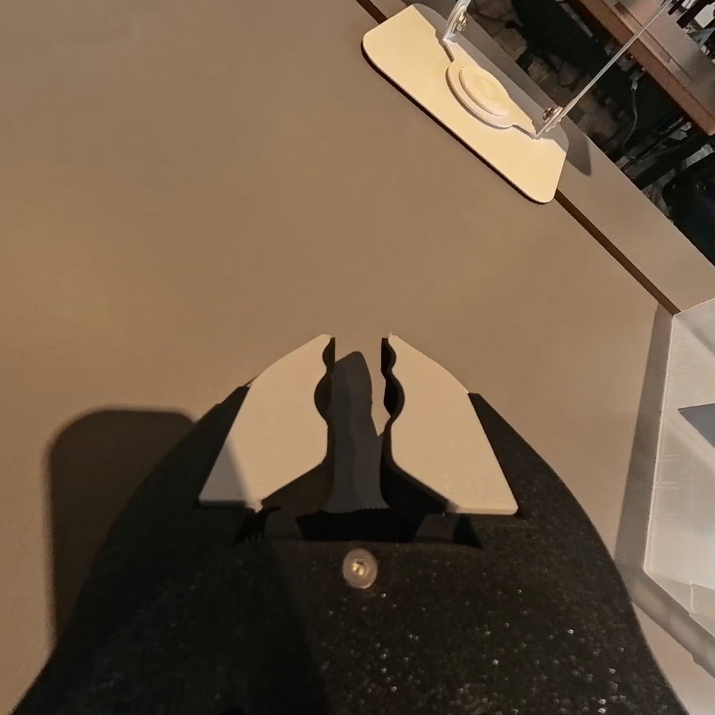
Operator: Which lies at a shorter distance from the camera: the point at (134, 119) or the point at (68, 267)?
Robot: The point at (68, 267).
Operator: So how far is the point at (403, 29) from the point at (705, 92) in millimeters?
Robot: 1510 millimetres.
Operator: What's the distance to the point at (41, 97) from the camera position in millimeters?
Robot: 148 millimetres.
